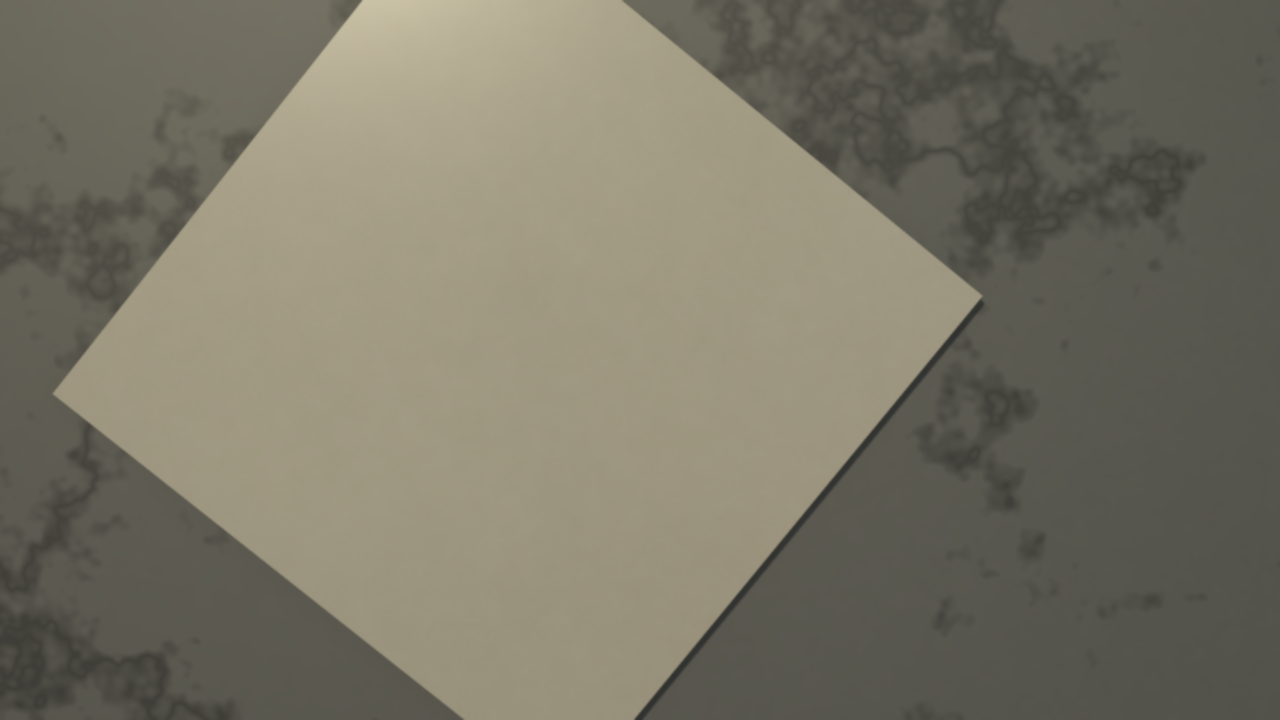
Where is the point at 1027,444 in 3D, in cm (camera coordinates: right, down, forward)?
(6.5, 1.4, 27.7)

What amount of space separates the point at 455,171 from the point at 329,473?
2.13 inches

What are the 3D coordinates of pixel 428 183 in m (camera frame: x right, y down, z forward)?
(-0.035, -0.029, 0.270)

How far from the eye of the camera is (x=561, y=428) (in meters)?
0.273

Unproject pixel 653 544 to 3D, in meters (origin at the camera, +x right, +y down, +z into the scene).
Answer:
(0.002, 0.031, 0.274)

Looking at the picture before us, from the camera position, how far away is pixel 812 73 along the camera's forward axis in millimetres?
273

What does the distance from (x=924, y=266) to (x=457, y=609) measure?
96 mm

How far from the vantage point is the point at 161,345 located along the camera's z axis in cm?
27.2

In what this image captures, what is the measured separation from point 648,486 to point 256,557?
0.067 m

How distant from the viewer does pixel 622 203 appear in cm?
27.1

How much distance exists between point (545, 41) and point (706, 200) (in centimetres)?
3.7

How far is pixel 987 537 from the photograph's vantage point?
0.278m

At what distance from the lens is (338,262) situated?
271 mm

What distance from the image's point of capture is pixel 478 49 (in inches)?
10.59

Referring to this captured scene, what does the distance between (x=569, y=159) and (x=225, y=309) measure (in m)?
0.062

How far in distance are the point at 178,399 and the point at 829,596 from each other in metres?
0.113

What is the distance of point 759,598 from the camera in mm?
279

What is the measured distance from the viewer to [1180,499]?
0.910ft
